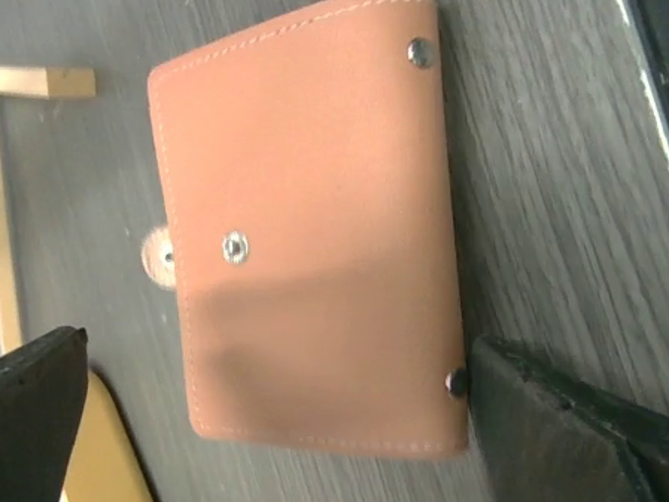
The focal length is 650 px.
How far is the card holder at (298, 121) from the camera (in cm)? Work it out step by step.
Actual size ≈ 10.6 cm
Edges: (289, 14), (325, 449)
Size in pixels = √((325 - 289)² + (449 - 14)²) = 436 px
Distance = focal length × actual size / size in pixels = 650 × 10.6 / 436 = 15.8 cm
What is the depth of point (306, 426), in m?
0.162
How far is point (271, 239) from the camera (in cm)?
16.2
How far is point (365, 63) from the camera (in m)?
0.141
